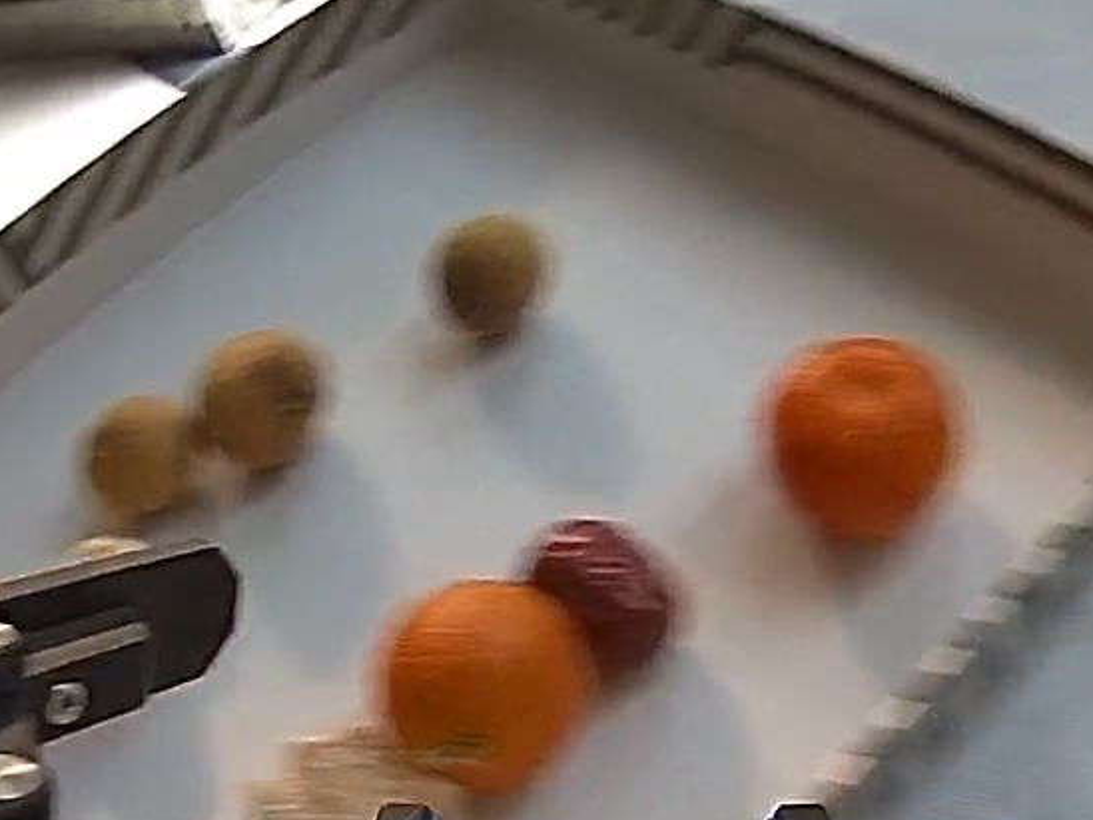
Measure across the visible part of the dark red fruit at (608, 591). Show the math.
Physical span ≈ 2.7 cm
Edge pixels: (556, 525), (657, 654)
Span in the image = √((657 - 556)² + (654 - 525)²) = 164 px
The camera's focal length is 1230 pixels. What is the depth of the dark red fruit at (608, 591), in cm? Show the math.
Depth = focal length · physical span / span in the image = 1230 · 2.7 / 164 = 20.2 cm
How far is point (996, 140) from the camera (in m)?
0.218
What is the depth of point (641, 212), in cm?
26.7
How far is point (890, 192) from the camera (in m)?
0.246
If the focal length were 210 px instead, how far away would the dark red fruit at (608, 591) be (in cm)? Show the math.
Depth = focal length · physical span / span in the image = 210 · 2.7 / 164 = 3.5 cm
